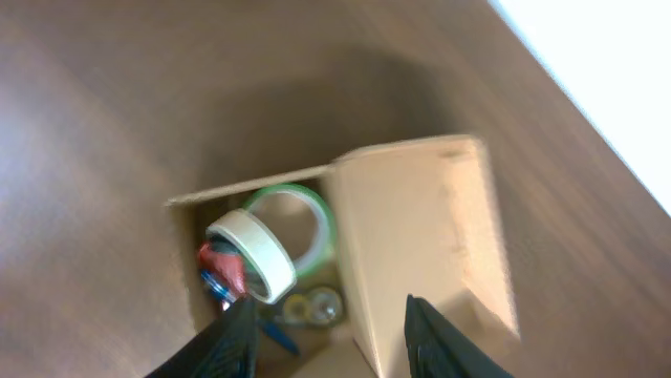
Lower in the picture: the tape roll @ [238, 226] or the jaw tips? the jaw tips
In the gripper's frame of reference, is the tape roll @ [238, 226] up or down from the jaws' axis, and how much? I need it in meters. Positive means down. +0.074
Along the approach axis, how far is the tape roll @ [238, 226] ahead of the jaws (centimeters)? 16.9
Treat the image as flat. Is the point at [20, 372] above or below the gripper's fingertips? below
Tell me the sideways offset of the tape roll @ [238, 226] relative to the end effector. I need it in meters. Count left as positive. +0.078
